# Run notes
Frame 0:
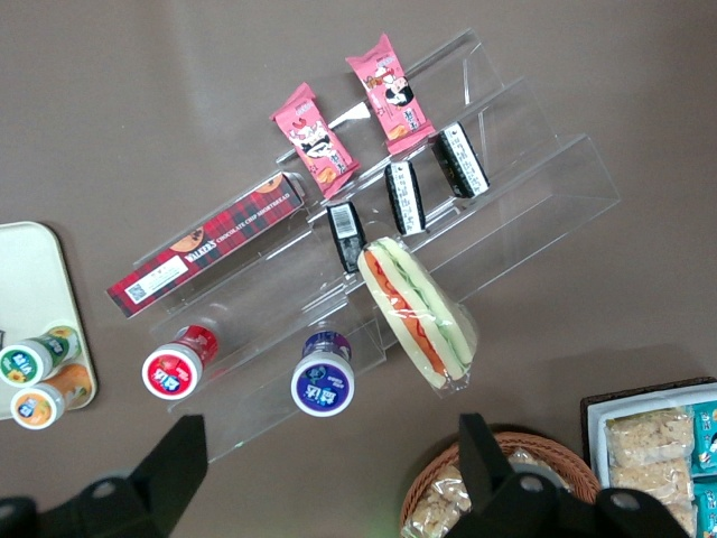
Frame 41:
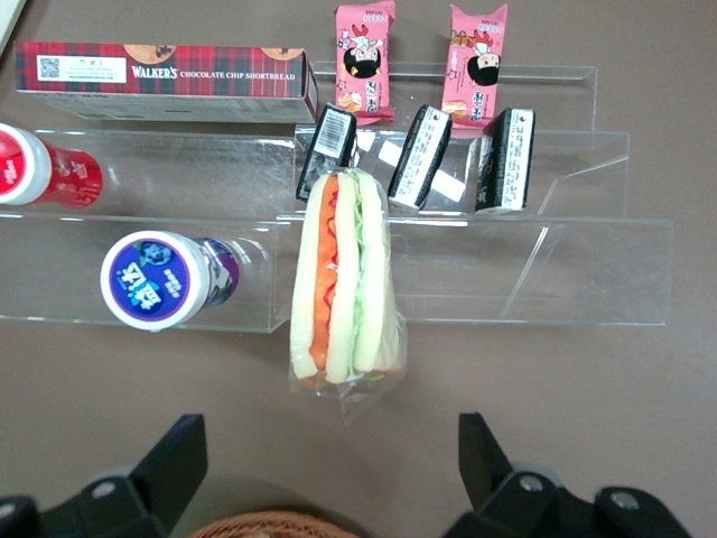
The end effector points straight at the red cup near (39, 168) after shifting 21.6 centimeters to the left and 10.4 centimeters up.
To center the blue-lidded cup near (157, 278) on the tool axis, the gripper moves 10.1 centimeters to the left and 3.9 centimeters up.
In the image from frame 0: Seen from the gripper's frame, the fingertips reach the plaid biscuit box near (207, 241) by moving 15.9 centimeters to the left, 4.3 centimeters up and 31.6 centimeters forward.
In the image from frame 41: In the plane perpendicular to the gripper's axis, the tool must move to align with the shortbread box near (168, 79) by 14.9 centimeters to the left and 18.2 centimeters up.
